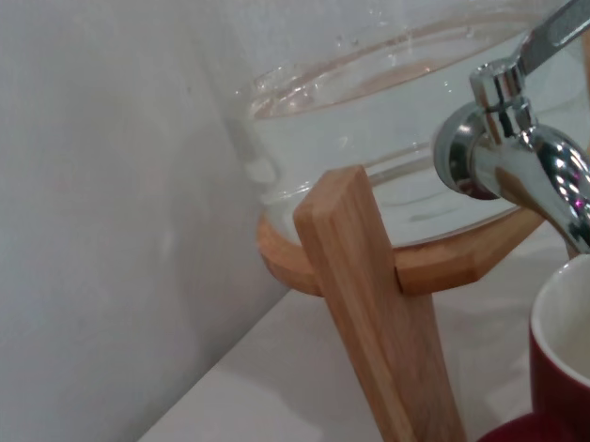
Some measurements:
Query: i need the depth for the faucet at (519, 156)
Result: 0.163 m
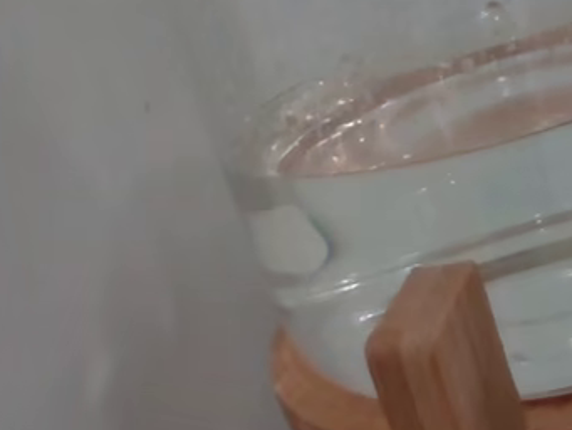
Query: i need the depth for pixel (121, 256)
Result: 0.365 m
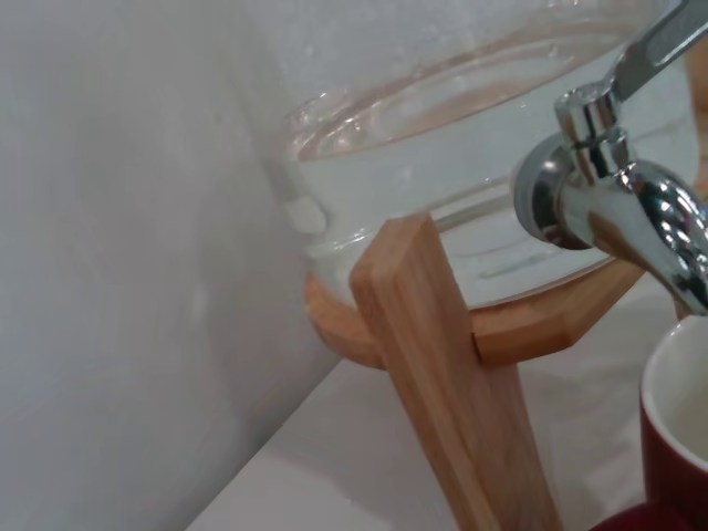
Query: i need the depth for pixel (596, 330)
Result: 0.345 m
